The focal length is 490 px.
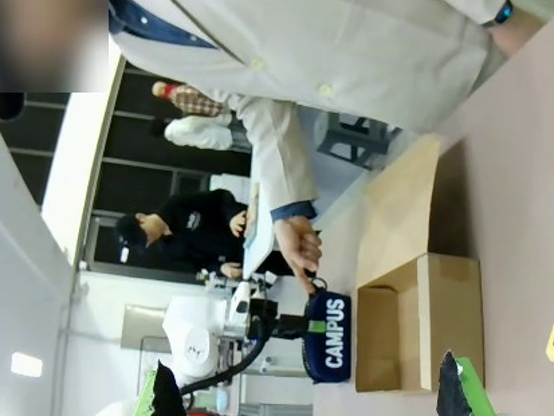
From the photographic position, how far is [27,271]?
407.9 centimetres

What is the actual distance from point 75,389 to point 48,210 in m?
2.29

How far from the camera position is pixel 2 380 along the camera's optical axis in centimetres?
334.4

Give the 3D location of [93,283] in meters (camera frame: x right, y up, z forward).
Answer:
(-2.367, -0.952, 5.954)

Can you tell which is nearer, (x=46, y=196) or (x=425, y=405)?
(x=425, y=405)

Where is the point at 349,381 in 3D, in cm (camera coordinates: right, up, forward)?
(15.5, -37.5, 100.8)

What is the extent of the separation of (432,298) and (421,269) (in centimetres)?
4.5

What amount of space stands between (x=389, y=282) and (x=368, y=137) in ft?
7.31

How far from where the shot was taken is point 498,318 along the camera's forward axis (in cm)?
58.0

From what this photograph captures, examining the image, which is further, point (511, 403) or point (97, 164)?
point (97, 164)

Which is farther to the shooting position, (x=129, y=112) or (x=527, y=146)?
(x=129, y=112)

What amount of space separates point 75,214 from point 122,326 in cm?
155.8

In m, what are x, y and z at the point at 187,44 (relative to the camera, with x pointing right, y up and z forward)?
(-0.148, 0.266, 0.764)

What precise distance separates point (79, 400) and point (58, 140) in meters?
3.45

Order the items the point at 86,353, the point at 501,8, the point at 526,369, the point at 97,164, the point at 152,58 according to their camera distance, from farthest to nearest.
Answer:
the point at 97,164 → the point at 86,353 → the point at 152,58 → the point at 501,8 → the point at 526,369

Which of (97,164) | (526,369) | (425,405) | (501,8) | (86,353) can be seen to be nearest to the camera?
(526,369)

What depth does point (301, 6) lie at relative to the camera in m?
0.67

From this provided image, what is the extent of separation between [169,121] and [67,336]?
2934 mm

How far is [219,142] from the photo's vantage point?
18.029ft

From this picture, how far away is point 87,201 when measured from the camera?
6.18m

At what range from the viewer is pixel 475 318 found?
60.9 cm

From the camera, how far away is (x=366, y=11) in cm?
67.4

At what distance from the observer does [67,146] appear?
628.9 centimetres
